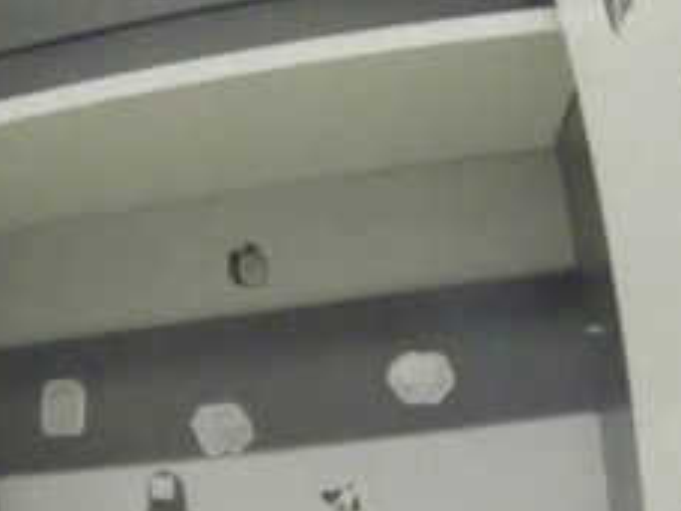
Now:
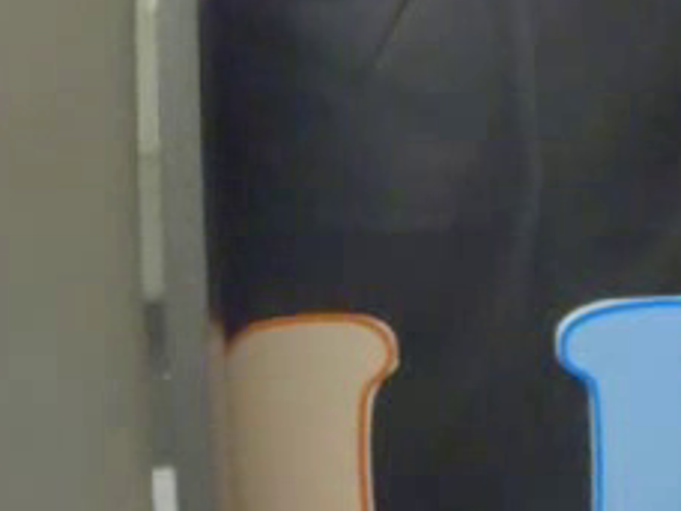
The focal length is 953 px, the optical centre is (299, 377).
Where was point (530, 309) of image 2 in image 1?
out of view
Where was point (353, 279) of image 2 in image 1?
out of view
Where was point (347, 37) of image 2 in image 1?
hidden
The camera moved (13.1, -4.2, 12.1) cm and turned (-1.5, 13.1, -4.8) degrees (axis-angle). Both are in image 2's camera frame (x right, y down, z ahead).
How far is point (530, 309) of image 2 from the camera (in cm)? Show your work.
Same point in image 1: out of view, so can't triangulate
Estimated depth ≈ 71.0 cm
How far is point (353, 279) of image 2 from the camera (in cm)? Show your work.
Same point in image 1: out of view, so can't triangulate
Estimated depth ≈ 69.5 cm
